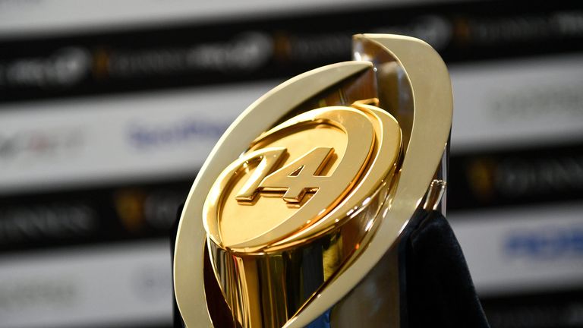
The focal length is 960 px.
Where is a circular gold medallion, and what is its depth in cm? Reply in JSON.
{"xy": [299, 175], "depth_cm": 61.6}
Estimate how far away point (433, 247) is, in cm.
58.9
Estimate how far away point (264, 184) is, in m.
0.624
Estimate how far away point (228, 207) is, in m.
0.629
